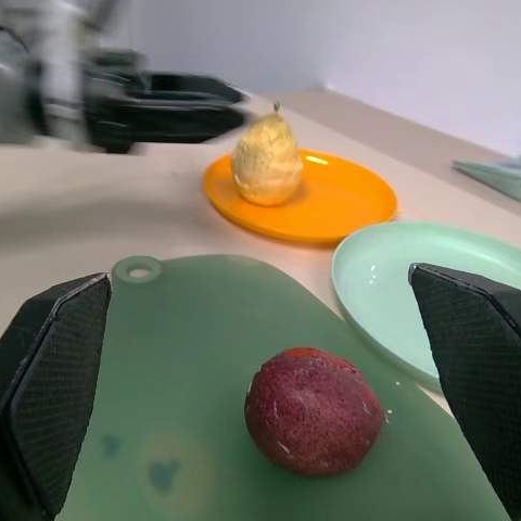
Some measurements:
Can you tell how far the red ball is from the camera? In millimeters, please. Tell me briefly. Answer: Looks like 190 millimeters.
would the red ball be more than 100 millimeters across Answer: no
